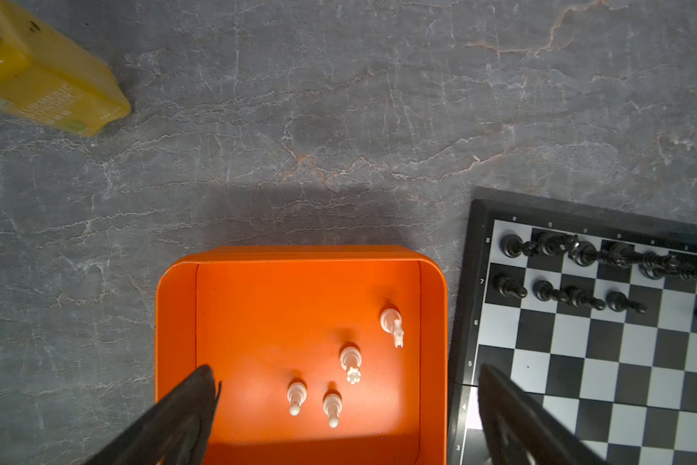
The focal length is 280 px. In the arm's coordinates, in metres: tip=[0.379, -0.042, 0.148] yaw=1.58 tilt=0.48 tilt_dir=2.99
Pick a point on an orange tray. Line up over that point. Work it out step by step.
Orange tray: pixel (262, 313)
Spot straight below the gripper: (331, 284)
Error right in the picture ~ -0.056 m
Error up in the picture ~ -0.020 m
Picture right, in the arm's axes = (cos(yaw), sin(yaw)) = (cos(1.58), sin(1.58)) = (-0.009, 1.000)
Picture up, in the arm's axes = (-sin(yaw), cos(yaw)) = (-1.000, -0.009)
Move = error right * picture right + error up * picture up = -0.056 * (-0.009, 1.000) + (-0.020) * (-1.000, -0.009) = (0.021, -0.056) m
New position = tip + move = (0.379, -0.042) + (0.021, -0.056) = (0.400, -0.098) m
Distance to move = sqrt(0.021**2 + (-0.056)**2) = 0.060 m
Lined up already (within 0.02 m)? 0.060 >= 0.02, so no
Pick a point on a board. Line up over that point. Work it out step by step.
Board: pixel (643, 381)
Spot straight below the gripper: (331, 284)
Error right in the picture ~ 0.267 m
Error up in the picture ~ -0.082 m
Picture right, in the arm's axes = (cos(yaw), sin(yaw)) = (cos(1.58), sin(1.58)) = (-0.009, 1.000)
Picture up, in the arm's axes = (-sin(yaw), cos(yaw)) = (-1.000, -0.009)
Move = error right * picture right + error up * picture up = 0.267 * (-0.009, 1.000) + (-0.082) * (-1.000, -0.009) = (0.080, 0.268) m
New position = tip + move = (0.379, -0.042) + (0.080, 0.268) = (0.459, 0.226) m
Distance to move = sqrt(0.080**2 + 0.268**2) = 0.280 m
Lined up already (within 0.02 m)? 0.280 >= 0.02, so no
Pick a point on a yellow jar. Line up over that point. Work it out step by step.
Yellow jar: pixel (18, 67)
Spot straight below the gripper: (331, 284)
Error right in the picture ~ -0.162 m
Error up in the picture ~ 0.123 m
Picture right, in the arm's axes = (cos(yaw), sin(yaw)) = (cos(1.58), sin(1.58)) = (-0.009, 1.000)
Picture up, in the arm's axes = (-sin(yaw), cos(yaw)) = (-1.000, -0.009)
Move = error right * picture right + error up * picture up = -0.162 * (-0.009, 1.000) + 0.123 * (-1.000, -0.009) = (-0.122, -0.163) m
New position = tip + move = (0.379, -0.042) + (-0.122, -0.163) = (0.257, -0.205) m
Distance to move = sqrt((-0.122)**2 + (-0.163)**2) = 0.204 m
Lined up already (within 0.02 m)? 0.204 >= 0.02, so no
